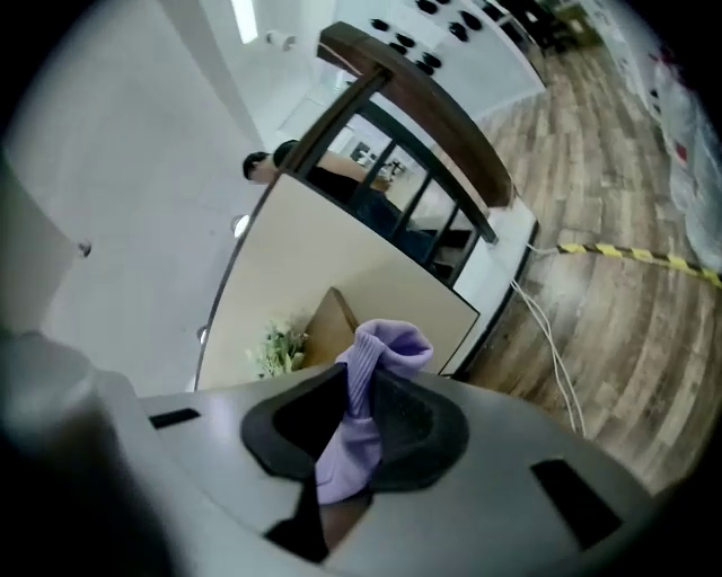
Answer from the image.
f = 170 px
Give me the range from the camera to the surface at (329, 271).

0.437 m

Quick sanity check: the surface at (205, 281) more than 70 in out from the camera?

yes

